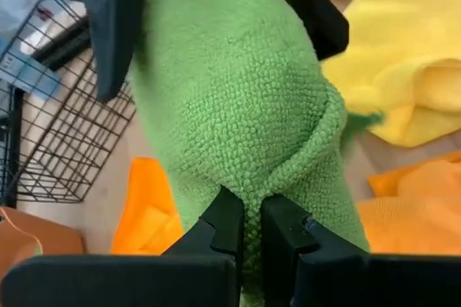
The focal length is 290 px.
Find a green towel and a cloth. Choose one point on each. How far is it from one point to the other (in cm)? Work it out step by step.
Green towel: at (242, 114), depth ≈ 9.2 cm
Cloth: at (416, 70), depth ≈ 24.2 cm
Offset in the image plane ≈ 16.9 cm
Depth offset = 24.2 - 9.2 = 15.0 cm
Distance = sqrt(offset in the image plane^2 + depth offset^2) = sqrt(16.9^2 + 15.0^2) = 22.6 cm
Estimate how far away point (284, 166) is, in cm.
9.3
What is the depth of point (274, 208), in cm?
8.0
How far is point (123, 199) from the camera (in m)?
0.413
